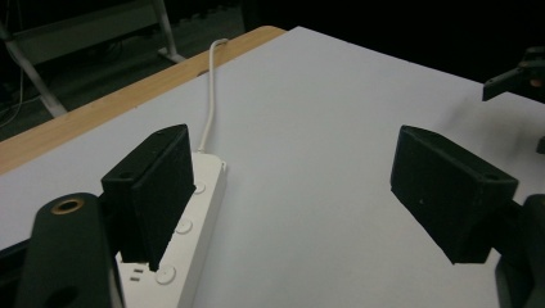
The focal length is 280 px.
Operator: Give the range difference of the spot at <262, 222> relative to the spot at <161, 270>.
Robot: 0.069 m more distance.
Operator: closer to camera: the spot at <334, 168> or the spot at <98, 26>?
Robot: That would be the spot at <334, 168>.
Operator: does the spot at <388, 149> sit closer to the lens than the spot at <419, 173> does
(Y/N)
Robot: N
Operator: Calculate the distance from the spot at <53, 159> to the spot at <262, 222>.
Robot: ~0.277 m
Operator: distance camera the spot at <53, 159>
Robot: It's roughly 0.345 m from the lens.
